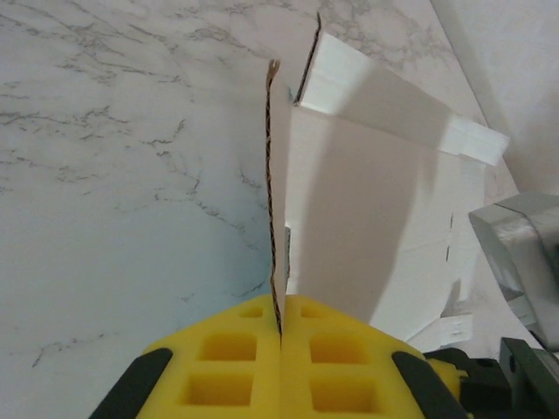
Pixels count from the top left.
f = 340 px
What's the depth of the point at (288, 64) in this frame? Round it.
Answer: 27 cm
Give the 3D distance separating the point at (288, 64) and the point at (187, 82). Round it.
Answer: 10 cm
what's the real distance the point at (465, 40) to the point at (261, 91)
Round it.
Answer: 52 cm
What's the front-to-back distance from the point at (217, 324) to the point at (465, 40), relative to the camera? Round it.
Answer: 51 cm
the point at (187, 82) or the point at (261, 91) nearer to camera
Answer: the point at (187, 82)
